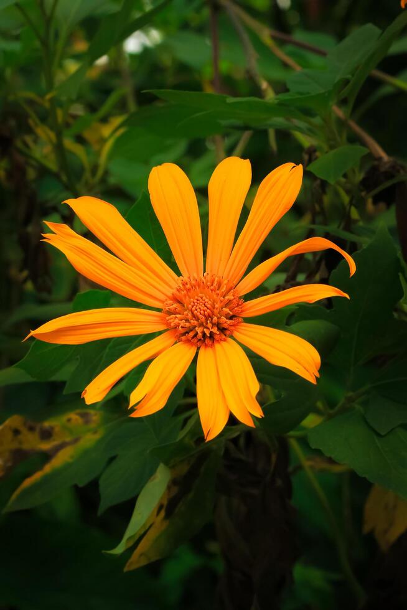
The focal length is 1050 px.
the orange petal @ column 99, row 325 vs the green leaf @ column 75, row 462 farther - the green leaf
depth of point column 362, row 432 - 0.389 m
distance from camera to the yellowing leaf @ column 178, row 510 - 0.416 m
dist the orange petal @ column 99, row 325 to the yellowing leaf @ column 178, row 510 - 0.091 m
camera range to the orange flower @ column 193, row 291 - 0.413 m
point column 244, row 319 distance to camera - 0.388 m
